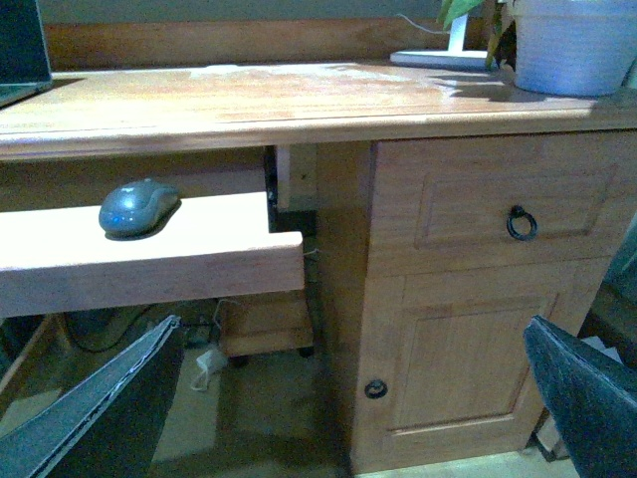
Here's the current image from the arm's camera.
Looking through the camera, the mouse is about 34.7 centimetres away.
Compared with the jaws, the mouse is off to the left.
